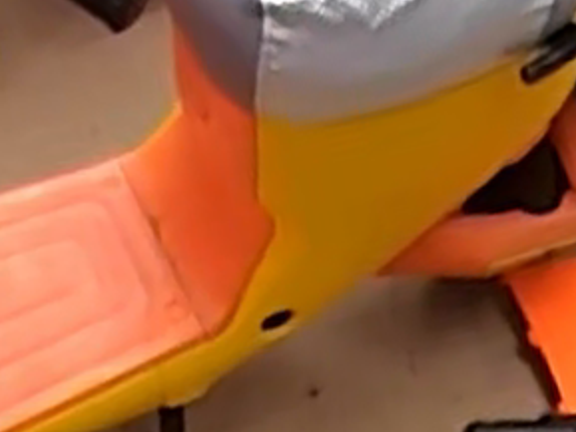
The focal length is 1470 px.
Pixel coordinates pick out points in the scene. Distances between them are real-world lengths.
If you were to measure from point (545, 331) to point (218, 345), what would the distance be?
1.683 ft

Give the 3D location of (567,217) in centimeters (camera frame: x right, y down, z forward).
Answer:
(30.5, 0.3, 159.3)

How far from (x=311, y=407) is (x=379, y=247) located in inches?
16.15

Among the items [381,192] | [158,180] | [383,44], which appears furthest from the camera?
[158,180]

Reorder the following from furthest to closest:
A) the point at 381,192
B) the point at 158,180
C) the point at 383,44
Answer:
the point at 158,180 > the point at 381,192 > the point at 383,44

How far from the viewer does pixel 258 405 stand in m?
1.79

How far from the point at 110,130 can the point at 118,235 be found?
474mm

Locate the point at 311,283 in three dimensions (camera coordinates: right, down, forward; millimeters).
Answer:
(24, 67, 1461)

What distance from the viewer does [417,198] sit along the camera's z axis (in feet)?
4.49

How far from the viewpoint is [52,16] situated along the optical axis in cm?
207.0

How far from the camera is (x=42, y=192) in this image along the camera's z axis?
5.039ft

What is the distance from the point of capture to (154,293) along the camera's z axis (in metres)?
1.47

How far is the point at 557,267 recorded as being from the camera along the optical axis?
1.82 metres

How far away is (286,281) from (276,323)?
0.222 feet

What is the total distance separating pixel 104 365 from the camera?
4.701ft

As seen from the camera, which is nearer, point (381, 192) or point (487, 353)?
point (381, 192)

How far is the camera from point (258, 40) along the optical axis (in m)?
1.20

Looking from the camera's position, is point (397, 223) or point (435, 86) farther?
point (397, 223)

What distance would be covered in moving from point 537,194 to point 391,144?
32.7cm

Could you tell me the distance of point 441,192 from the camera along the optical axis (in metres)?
1.38

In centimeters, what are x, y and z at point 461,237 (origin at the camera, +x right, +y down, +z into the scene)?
(18.5, 2.4, 156.8)

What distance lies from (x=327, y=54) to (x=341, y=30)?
0.075 ft

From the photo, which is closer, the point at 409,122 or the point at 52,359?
the point at 409,122
